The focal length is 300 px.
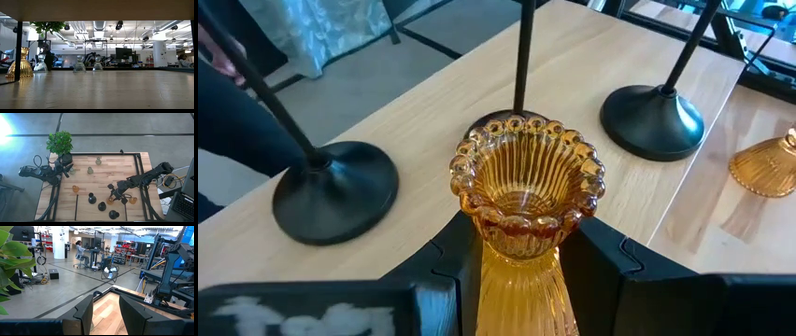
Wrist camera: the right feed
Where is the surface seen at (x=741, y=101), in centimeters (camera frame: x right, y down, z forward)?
(37.0, -9.7, 44.9)

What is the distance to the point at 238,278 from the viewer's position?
0.150 metres

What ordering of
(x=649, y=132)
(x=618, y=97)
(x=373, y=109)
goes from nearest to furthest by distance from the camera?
(x=649, y=132), (x=618, y=97), (x=373, y=109)

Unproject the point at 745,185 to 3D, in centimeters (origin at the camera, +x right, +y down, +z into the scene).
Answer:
(29.8, 2.3, 35.5)

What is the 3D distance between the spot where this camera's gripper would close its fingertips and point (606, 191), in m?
0.092

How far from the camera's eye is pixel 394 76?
5.936 feet

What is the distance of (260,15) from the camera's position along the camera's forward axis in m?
1.596

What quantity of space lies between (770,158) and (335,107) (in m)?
1.785

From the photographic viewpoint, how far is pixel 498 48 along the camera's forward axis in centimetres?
27.6

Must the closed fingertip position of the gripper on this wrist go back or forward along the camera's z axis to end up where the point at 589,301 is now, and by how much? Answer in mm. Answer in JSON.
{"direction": "back", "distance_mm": 31}

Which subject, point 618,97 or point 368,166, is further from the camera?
point 618,97

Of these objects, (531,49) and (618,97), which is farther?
(531,49)

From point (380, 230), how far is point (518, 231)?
0.380 feet

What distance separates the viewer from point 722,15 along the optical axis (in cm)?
43.7

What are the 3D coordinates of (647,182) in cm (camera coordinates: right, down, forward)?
(9.3, 1.0, 18.5)

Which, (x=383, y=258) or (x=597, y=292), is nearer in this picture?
(x=597, y=292)

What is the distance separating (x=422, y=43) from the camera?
2.025 meters

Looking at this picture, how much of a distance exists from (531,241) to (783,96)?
0.569 meters

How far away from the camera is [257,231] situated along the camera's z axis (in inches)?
6.51

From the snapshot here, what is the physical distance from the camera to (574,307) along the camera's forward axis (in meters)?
0.089

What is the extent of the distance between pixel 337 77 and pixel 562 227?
2055 mm

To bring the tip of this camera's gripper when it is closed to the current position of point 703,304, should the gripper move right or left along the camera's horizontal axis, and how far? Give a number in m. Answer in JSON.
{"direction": "right", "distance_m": 0.019}

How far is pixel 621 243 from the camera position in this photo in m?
0.073

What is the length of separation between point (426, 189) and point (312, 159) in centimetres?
6.1

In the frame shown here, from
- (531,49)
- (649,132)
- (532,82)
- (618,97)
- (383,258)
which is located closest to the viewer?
(383,258)

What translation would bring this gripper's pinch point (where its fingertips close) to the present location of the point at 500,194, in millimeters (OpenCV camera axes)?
(-8, -9, -6)

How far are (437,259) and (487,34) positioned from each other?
2.197 meters
